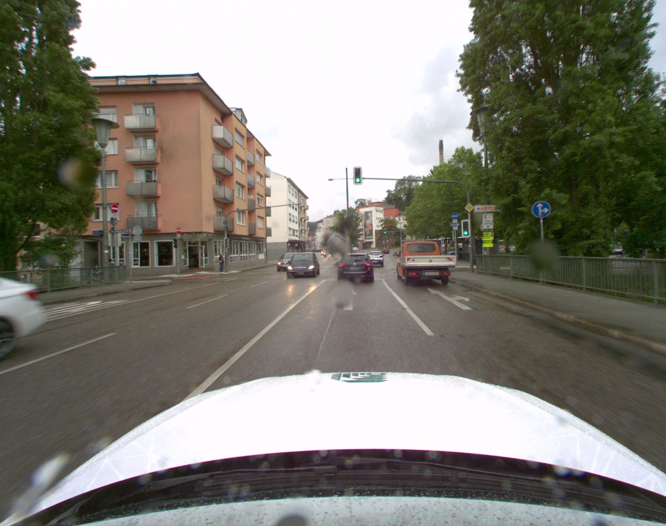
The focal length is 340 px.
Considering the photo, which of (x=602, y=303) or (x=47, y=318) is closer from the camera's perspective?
(x=47, y=318)

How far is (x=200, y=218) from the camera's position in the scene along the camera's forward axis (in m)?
30.0

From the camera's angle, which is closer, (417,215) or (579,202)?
(579,202)

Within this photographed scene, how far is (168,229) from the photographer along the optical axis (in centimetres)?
3019

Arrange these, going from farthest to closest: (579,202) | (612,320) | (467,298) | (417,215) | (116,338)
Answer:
(417,215), (579,202), (467,298), (116,338), (612,320)

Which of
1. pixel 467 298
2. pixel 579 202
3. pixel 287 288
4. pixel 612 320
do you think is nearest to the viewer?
pixel 612 320

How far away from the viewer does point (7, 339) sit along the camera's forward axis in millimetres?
5613

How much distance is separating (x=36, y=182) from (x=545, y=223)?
26.1 meters

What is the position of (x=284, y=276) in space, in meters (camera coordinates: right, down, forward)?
(-3.22, 0.86, 23.13)

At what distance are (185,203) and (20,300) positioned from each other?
26.2 meters

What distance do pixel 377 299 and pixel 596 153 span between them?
11.9 meters

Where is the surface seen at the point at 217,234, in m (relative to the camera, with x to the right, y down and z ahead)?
(-11.25, -2.85, 33.54)

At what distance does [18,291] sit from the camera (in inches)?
231

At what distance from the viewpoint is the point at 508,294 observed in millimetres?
9534

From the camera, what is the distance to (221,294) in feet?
42.1

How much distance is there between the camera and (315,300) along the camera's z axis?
10.1 meters

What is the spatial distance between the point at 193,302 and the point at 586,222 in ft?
55.4

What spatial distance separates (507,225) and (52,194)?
25.2m

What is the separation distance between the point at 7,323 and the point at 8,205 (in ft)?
54.2

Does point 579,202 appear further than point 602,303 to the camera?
Yes

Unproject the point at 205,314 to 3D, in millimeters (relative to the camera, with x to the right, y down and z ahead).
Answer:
(-3170, 1249, 8682)

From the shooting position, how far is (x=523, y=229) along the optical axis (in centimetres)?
1542

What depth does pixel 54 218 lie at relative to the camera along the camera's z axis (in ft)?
67.1
